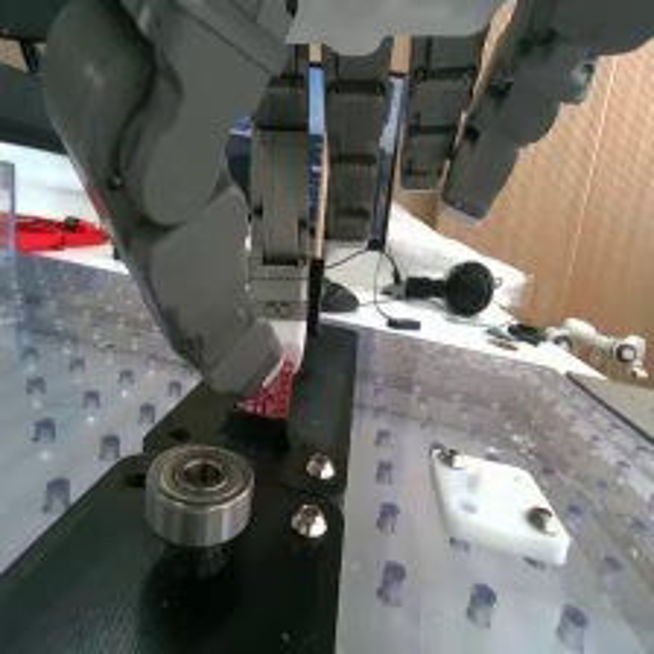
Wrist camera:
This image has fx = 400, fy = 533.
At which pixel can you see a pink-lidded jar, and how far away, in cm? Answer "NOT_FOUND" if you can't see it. NOT_FOUND
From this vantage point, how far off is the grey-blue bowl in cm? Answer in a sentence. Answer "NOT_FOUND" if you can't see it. NOT_FOUND
From the camera, how far is the white bracket in cm? Tell me briefly. Answer "NOT_FOUND" if you can't see it. Around 13.4 centimeters.
Which of these two is further from the camera: the point at (272, 524), the point at (170, 585)? Answer in a sentence. The point at (272, 524) is deeper.
Do you see a round metal bearing anywhere? True or false? True
